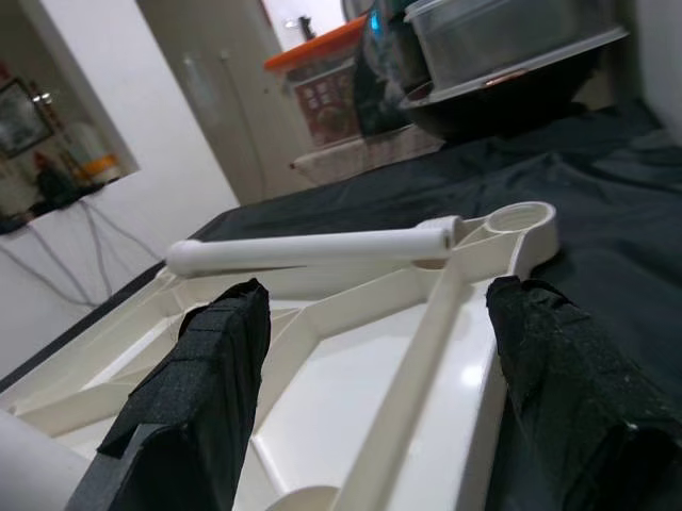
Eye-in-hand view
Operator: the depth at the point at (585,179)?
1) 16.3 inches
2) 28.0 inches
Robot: 1
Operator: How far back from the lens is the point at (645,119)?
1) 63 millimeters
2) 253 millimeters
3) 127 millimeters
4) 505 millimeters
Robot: 4
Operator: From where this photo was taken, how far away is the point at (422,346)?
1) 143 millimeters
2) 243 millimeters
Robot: 2
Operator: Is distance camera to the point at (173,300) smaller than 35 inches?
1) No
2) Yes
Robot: 2
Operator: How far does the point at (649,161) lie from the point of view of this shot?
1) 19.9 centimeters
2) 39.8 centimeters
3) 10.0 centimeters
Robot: 2
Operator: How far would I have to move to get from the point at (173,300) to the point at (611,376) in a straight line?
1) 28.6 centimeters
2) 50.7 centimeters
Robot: 2
